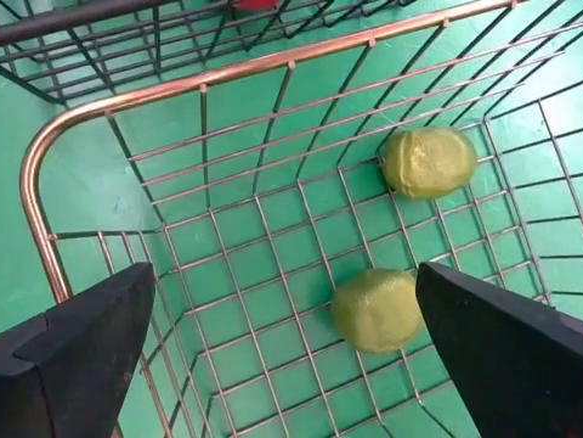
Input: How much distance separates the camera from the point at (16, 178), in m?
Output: 0.211m
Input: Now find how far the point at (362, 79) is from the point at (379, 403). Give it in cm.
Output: 20.9cm
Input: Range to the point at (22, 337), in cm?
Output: 6.2cm
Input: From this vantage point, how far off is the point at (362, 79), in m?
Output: 0.266m
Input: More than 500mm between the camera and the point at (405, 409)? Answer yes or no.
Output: No
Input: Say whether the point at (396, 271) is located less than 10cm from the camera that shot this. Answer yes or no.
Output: No
